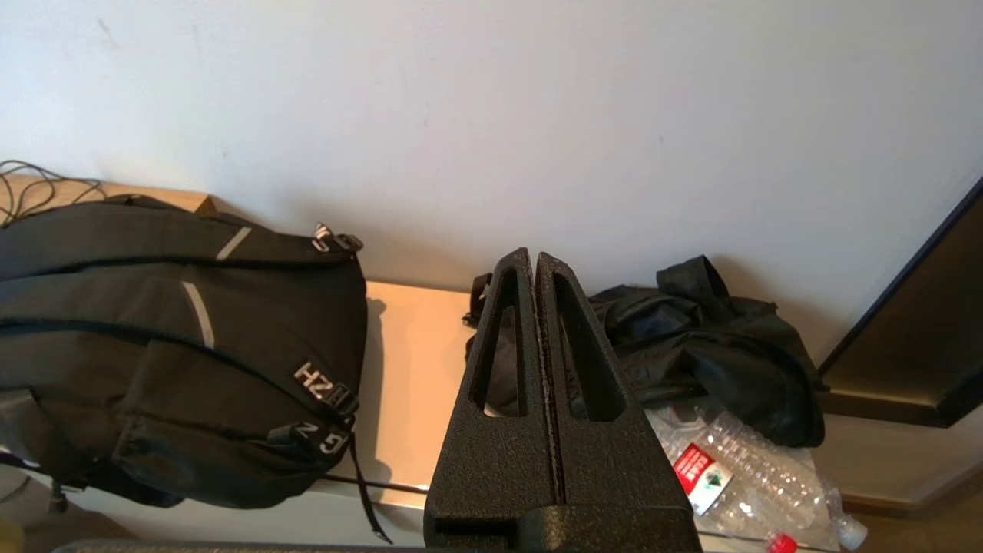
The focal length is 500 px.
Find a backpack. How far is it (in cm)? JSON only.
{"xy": [177, 346], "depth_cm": 45.7}
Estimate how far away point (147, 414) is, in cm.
43.9
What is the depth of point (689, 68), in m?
0.531
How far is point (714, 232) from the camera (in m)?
0.678
